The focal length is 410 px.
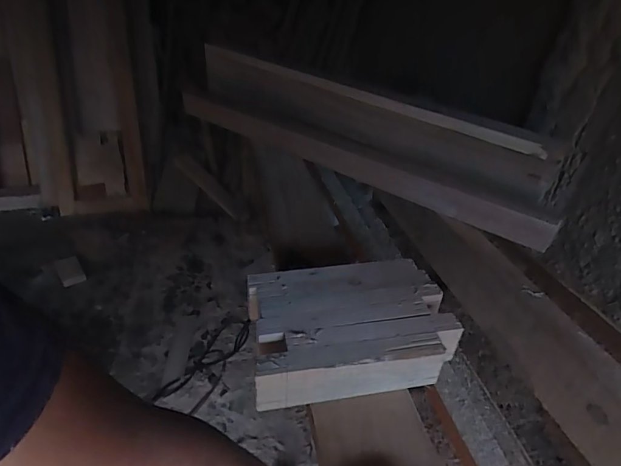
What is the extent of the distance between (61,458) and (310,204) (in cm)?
113.3

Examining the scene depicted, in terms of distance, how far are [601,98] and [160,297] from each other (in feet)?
4.83

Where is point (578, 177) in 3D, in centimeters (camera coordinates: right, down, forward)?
(62.5, -12.9, 95.5)

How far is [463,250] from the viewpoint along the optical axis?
91.6 centimetres

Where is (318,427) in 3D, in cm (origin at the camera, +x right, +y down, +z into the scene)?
(1.0, 24.8, 52.0)

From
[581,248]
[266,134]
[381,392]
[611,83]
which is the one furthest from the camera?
[266,134]

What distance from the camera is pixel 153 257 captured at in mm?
1738

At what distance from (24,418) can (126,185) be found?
190.2cm

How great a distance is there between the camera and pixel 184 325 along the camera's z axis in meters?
1.48

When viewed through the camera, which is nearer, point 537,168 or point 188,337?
point 537,168

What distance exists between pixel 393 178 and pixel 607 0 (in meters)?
0.56

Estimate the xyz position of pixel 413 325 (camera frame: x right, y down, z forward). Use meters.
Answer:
(0.143, 0.129, 0.568)

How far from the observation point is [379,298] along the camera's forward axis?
1.994 feet

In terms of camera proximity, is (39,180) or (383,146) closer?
(383,146)

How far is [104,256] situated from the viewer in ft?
5.65

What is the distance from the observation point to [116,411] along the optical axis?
0.23 m

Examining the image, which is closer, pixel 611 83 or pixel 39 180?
pixel 611 83

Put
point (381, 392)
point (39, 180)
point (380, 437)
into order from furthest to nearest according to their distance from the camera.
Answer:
1. point (39, 180)
2. point (381, 392)
3. point (380, 437)

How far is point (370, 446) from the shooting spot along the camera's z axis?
0.49 m

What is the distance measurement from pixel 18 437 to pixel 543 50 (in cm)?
131.1

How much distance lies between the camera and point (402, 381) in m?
0.55

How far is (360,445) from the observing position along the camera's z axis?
1.617ft

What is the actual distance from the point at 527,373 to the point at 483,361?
482 millimetres
